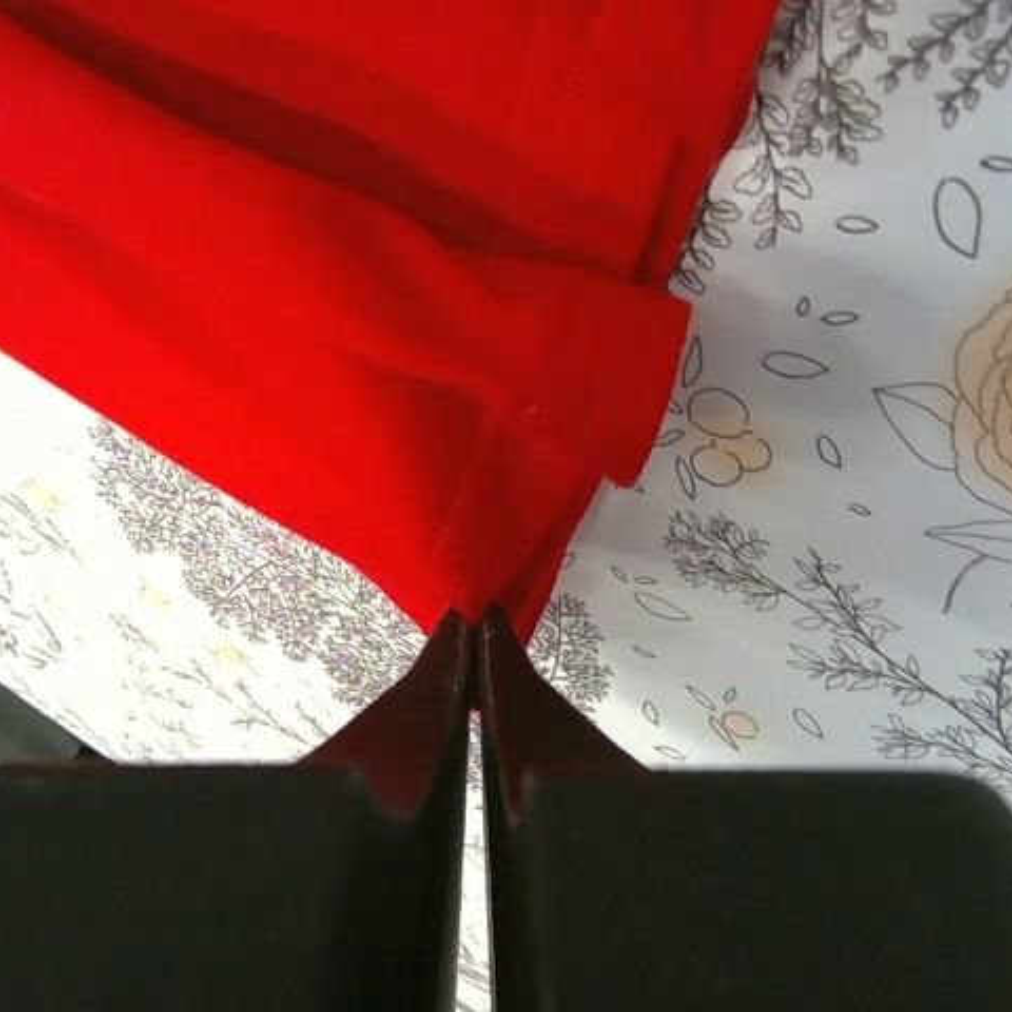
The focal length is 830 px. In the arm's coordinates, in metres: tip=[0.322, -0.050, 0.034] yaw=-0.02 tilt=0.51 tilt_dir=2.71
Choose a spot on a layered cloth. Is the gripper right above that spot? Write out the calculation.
Layered cloth: at (494, 570)
Spot straight below the gripper: (532, 543)
Error right in the image ~ 0.000 m
Error up in the image ~ 0.006 m, after correcting for the viewing angle (in raw pixels, the point is below the landing spot)
Image right, in the arm's axes = (cos(yaw), sin(yaw)) = (cos(-0.02), sin(-0.02)) = (1.000, -0.020)
Image up, in the arm's axes = (-sin(yaw), cos(yaw)) = (0.020, 1.000)
Move = error right * image right + error up * image up = 0.000 * (1.000, -0.020) + 0.006 * (0.020, 1.000) = (0.000, 0.006) m
New position = tip + move = (0.322, -0.050) + (0.000, 0.006) = (0.322, -0.044) m
Length of the move = sqrt(0.000**2 + 0.006**2) = 0.006 m
Lined up (within 0.02 m)? 0.006 < 0.02, so yes
